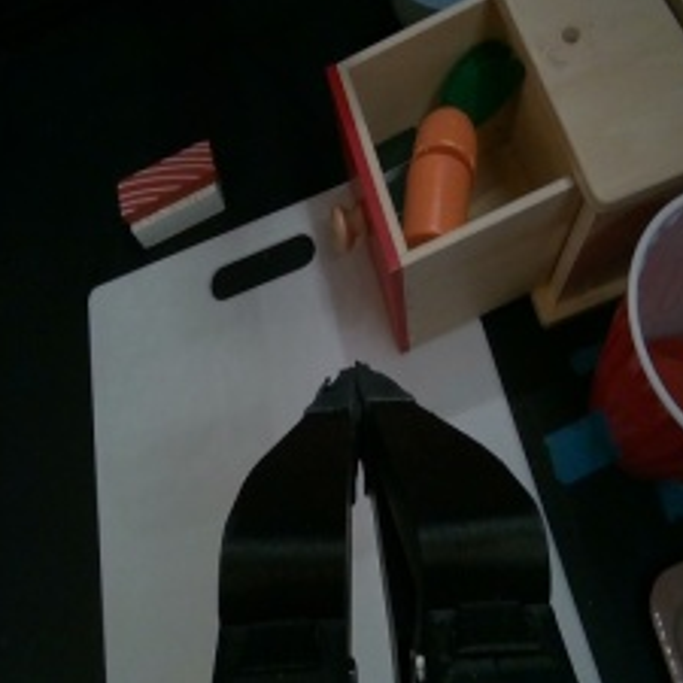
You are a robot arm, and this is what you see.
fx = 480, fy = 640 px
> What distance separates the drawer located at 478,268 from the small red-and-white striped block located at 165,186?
Approximately 9.2 in.
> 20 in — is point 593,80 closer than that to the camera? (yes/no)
yes
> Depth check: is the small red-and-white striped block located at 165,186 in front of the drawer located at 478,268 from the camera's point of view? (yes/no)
no
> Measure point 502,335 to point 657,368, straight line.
~3.4 in
